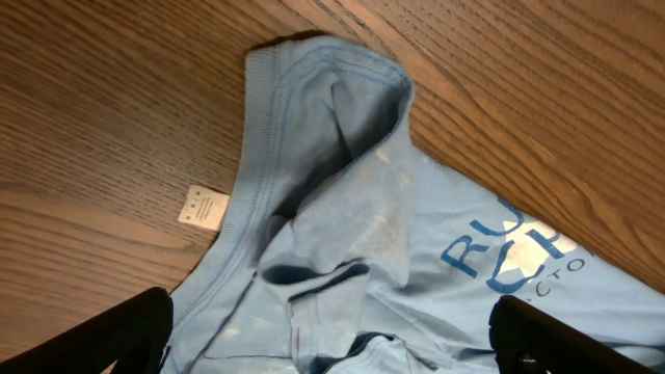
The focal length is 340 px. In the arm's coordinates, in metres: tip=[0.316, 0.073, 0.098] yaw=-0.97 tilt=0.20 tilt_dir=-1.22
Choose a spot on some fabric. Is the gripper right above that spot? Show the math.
Fabric: pixel (366, 259)
Spot straight below the gripper: (295, 155)
Offset right in the picture ~ 0.039 m
Offset up in the picture ~ -0.065 m
Picture right, in the arm's axes = (cos(yaw), sin(yaw)) = (cos(-0.97), sin(-0.97)) = (0.565, -0.825)
Picture up, in the arm's axes = (-sin(yaw), cos(yaw)) = (0.825, 0.565)
Move = offset right * picture right + offset up * picture up = 0.039 * (0.565, -0.825) + (-0.065) * (0.825, 0.565) = (-0.032, -0.069) m
Goal = tip + move = (0.316, 0.073) + (-0.032, -0.069) = (0.284, 0.004) m
Distance to move = sqrt((-0.032)**2 + (-0.069)**2) = 0.076 m
Lined up (within 0.02 m)? 0.076 >= 0.02, so no
